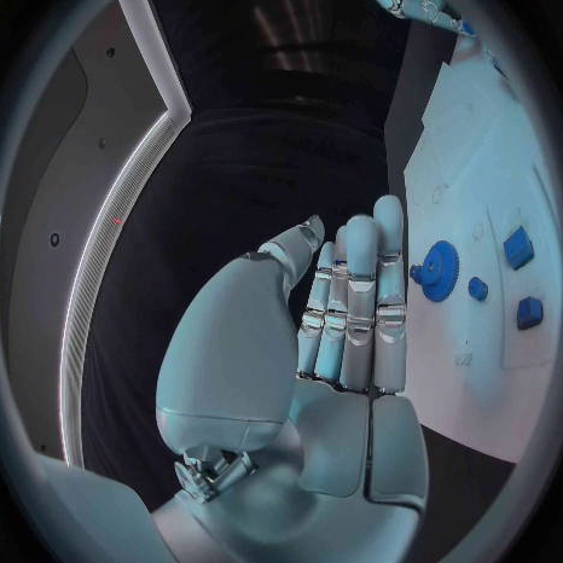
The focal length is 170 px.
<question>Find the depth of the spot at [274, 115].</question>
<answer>778 mm.</answer>
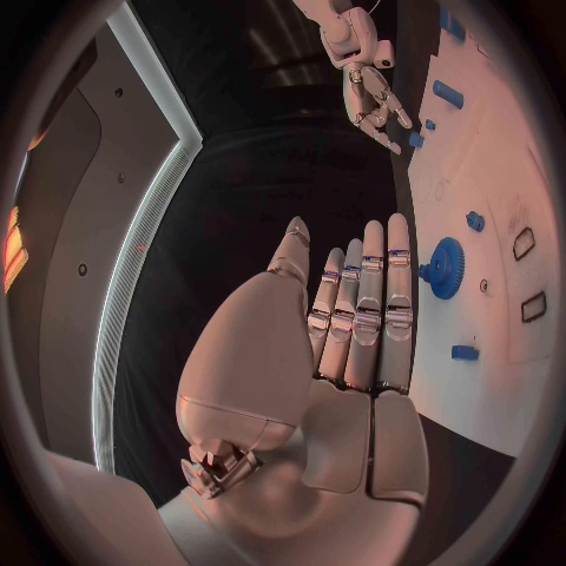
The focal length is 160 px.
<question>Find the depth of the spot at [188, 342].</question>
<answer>620 mm.</answer>
